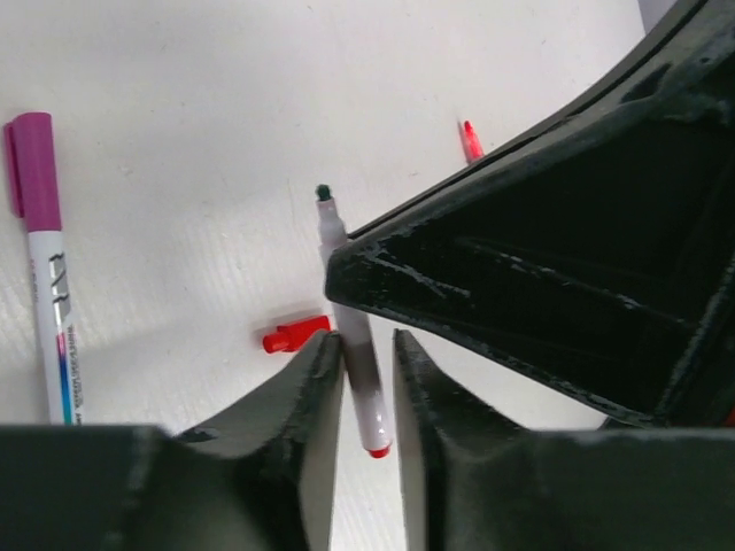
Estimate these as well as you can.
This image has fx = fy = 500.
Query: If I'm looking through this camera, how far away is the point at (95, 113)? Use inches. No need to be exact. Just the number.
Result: 8
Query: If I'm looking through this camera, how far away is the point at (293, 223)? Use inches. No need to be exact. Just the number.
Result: 10
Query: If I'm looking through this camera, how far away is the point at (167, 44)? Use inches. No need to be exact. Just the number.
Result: 8
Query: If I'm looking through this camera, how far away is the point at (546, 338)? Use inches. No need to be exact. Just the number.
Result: 4
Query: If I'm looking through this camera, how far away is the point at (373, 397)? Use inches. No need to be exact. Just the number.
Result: 6
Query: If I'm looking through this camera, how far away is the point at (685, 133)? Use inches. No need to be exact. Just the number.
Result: 3
